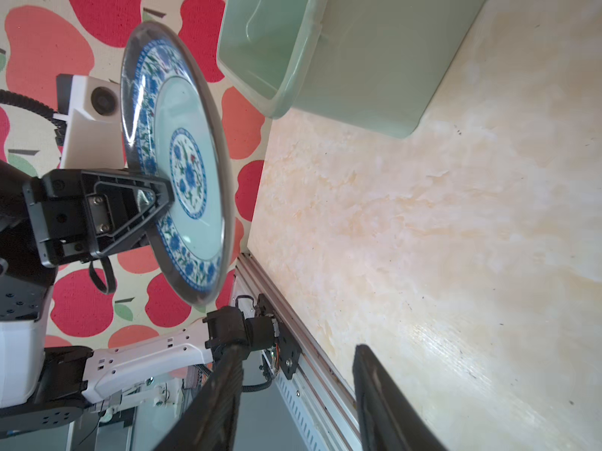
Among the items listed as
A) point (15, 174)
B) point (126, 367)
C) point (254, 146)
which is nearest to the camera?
point (15, 174)

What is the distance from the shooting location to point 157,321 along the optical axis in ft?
2.49

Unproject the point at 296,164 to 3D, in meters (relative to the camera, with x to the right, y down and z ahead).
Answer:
(-0.011, -0.129, 0.558)

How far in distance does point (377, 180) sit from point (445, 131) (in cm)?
10.3

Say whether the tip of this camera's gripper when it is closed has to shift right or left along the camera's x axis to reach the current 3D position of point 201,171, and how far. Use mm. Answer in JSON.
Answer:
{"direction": "left", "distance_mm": 54}

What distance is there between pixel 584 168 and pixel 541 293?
3.79 inches

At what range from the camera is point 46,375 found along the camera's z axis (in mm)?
381

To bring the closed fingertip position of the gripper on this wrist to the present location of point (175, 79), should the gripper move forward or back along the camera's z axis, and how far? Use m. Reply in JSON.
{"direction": "forward", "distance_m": 0.029}

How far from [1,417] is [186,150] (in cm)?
45.4

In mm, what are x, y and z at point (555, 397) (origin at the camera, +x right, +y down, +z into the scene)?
(195, 123, 202)

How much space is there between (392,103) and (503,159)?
11.8 centimetres

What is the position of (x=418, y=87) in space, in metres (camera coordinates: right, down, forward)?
(0.131, -0.145, 0.278)

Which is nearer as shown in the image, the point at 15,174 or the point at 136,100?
the point at 136,100

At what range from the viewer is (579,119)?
0.20 metres

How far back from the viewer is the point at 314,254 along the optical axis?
473 mm

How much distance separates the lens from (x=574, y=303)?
0.640 ft

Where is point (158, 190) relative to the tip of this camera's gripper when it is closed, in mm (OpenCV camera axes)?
(-104, -71, 89)

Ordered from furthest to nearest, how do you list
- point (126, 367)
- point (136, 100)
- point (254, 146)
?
point (254, 146), point (126, 367), point (136, 100)

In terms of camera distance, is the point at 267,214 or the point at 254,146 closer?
the point at 267,214

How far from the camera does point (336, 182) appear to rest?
0.44m

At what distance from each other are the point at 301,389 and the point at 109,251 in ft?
1.34

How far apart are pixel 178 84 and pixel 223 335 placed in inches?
17.48

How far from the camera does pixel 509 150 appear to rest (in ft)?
0.77

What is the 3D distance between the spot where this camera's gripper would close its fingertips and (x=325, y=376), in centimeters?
38.1

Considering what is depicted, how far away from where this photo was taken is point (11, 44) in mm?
456

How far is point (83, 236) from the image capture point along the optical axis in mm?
202
